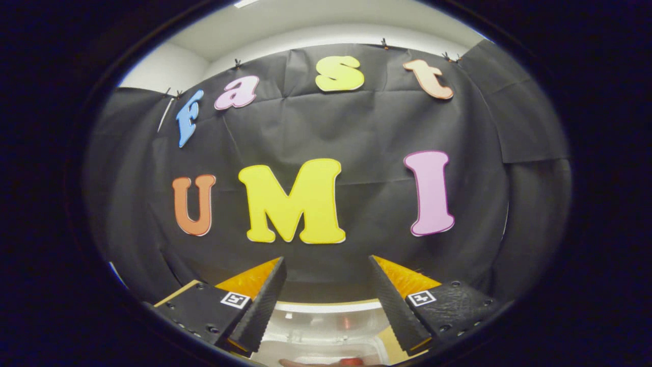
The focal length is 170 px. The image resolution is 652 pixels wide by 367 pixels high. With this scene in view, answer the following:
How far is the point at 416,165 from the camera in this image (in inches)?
17.63

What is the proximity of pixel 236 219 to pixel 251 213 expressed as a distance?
7.9 centimetres

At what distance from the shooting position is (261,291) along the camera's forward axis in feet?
0.267

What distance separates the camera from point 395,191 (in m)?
0.464

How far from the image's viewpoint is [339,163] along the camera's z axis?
1.596ft

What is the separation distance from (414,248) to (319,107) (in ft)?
2.069

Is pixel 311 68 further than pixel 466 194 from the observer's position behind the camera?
Yes

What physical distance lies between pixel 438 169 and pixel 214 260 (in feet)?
3.108

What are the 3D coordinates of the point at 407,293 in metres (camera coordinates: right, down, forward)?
(0.051, 0.076, 0.073)

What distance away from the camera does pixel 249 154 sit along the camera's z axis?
0.507 m

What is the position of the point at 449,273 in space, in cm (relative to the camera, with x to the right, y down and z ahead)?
(50.0, 39.6, 43.6)

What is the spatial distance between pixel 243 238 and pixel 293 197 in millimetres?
265

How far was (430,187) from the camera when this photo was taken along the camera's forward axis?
43.6 centimetres

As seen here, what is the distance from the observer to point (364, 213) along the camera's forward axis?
0.479m

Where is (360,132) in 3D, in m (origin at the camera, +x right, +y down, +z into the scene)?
(0.106, -0.204, 0.486)

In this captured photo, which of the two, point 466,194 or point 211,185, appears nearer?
point 466,194

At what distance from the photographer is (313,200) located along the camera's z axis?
489mm

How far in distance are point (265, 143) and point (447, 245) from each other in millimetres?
771

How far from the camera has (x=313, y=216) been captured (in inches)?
19.29

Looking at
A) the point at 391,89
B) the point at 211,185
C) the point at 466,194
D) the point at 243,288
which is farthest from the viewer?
the point at 211,185

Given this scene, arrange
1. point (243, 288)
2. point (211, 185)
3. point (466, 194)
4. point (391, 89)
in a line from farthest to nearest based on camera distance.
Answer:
point (211, 185), point (391, 89), point (466, 194), point (243, 288)

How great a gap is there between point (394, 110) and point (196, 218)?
917 mm
